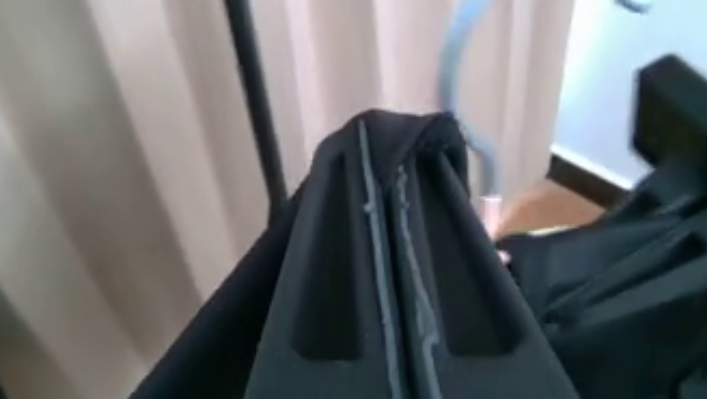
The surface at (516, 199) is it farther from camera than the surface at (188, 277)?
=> yes
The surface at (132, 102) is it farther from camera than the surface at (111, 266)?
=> no
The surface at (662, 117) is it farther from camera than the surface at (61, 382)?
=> no
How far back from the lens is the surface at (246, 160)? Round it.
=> 97 centimetres
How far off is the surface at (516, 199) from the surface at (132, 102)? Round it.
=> 114 centimetres
